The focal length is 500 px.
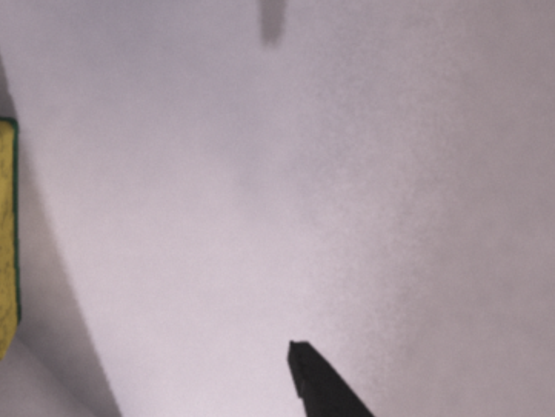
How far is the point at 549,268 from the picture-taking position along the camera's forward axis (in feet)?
0.731

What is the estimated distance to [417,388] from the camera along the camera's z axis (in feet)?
0.768

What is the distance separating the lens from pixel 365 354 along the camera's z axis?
0.218 m

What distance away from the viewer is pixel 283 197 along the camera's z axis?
18.1 cm

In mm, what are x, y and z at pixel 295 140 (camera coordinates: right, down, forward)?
(7, -24, 173)

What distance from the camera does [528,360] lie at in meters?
0.246

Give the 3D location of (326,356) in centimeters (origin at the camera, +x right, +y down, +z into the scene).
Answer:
(2.3, 6.5, 21.4)

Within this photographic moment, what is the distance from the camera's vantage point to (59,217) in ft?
0.548

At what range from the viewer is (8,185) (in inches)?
5.78

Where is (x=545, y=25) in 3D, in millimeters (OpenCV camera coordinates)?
(114, -71, 176)

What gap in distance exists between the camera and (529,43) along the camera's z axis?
177mm

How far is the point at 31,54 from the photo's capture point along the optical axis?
144 mm
